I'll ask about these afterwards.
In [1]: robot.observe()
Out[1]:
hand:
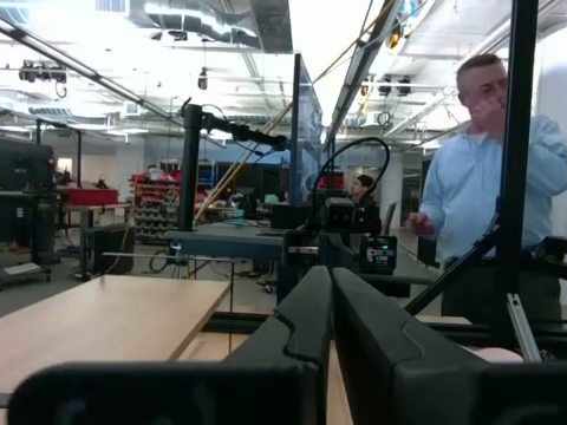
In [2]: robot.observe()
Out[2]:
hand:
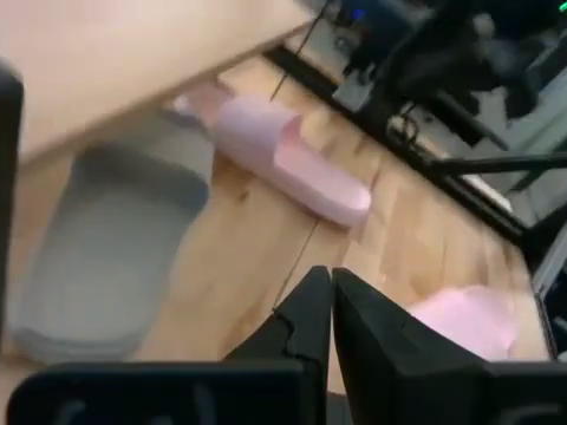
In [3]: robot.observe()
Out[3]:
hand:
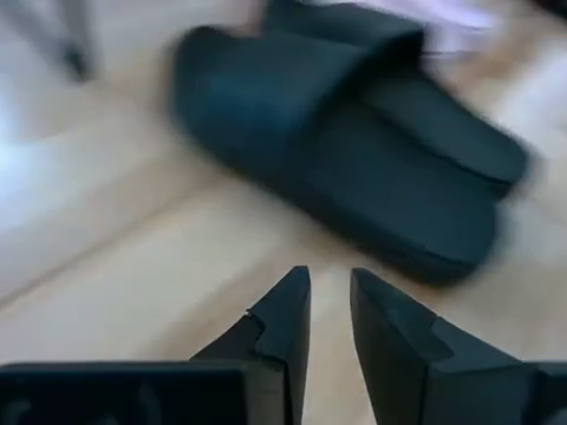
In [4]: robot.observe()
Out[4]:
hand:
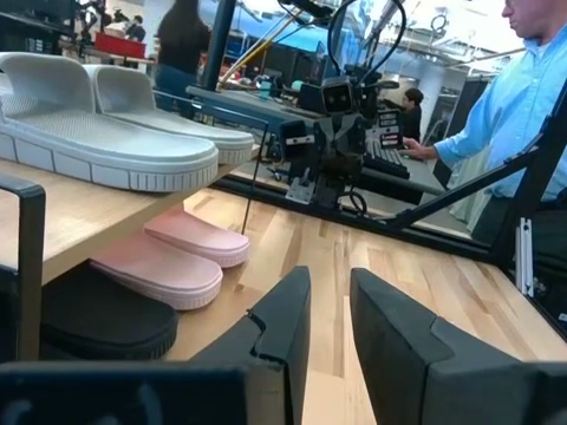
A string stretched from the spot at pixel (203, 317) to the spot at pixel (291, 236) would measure 0.21 meters.
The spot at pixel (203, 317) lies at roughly 0.34 meters from the camera.
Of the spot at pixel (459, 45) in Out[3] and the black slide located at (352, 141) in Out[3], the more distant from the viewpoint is the spot at pixel (459, 45) in Out[3].
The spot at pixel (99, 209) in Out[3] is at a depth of 0.20 meters.
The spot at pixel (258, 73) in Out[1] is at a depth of 4.11 meters.
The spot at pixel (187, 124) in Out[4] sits 0.35 meters from the camera.
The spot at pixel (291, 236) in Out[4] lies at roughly 0.52 meters from the camera.
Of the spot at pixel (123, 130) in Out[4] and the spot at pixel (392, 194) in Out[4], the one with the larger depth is the spot at pixel (392, 194) in Out[4].
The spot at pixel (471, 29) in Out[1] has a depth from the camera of 3.18 meters.
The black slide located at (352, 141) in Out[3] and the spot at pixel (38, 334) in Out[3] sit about 0.19 meters from each other.
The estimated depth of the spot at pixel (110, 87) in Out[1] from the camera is 4.21 meters.
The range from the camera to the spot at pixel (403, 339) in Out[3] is 0.06 meters.
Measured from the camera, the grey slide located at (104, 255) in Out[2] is 0.28 meters away.
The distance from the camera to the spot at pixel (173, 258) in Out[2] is 0.31 meters.
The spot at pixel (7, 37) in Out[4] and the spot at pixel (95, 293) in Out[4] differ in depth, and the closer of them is the spot at pixel (95, 293) in Out[4].
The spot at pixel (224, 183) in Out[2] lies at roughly 0.40 meters from the camera.
